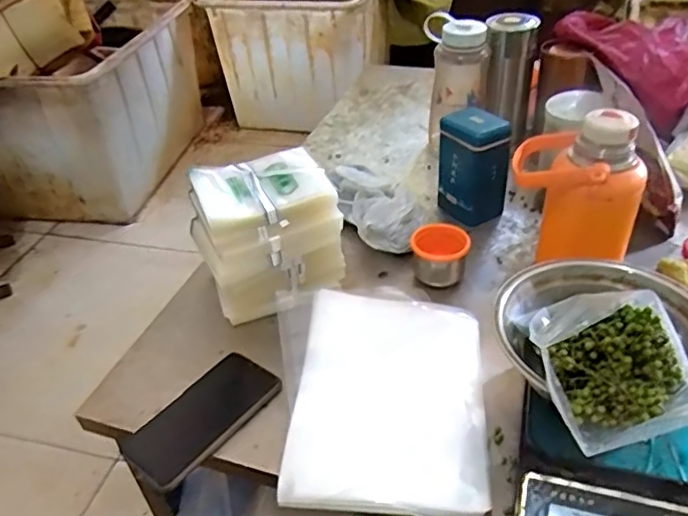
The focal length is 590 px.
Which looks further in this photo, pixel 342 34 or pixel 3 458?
pixel 342 34

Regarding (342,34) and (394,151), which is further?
(342,34)

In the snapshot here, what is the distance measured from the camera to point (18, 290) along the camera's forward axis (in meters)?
1.431

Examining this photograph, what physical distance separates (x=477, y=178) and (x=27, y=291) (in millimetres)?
1167

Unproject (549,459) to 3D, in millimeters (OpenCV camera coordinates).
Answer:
(169, 166, 482)

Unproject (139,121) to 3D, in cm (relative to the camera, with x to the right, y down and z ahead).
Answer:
(-55.7, -37.2, 159.5)

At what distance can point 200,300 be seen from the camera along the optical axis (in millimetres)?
730

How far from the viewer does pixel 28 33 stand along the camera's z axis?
141.6 cm

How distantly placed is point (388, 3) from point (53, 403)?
5.552 ft

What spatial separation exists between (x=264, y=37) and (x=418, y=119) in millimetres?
966

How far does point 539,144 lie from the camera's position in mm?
722

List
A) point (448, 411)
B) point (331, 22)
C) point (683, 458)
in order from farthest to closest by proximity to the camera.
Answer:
1. point (331, 22)
2. point (448, 411)
3. point (683, 458)

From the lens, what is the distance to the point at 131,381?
0.622m

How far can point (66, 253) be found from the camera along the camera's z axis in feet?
5.071

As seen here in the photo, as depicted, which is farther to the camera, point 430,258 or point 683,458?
point 430,258

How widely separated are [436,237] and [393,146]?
35.6cm

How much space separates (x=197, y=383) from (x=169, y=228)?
107.8 centimetres

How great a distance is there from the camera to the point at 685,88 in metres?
0.904

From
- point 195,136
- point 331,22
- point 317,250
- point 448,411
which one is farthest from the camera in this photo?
point 195,136

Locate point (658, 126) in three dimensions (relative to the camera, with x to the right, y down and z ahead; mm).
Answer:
(500, -209, 931)

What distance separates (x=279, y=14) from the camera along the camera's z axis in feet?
5.969

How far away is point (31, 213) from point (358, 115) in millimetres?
1037

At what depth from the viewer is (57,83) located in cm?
136.7
